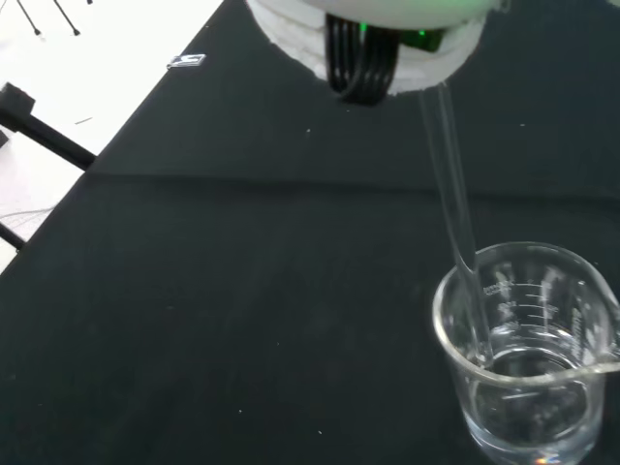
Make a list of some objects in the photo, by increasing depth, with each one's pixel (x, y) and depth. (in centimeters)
1. clear glass beaker: [553, 319]; 27.7 cm
2. small silver metal object: [189, 60]; 67.4 cm

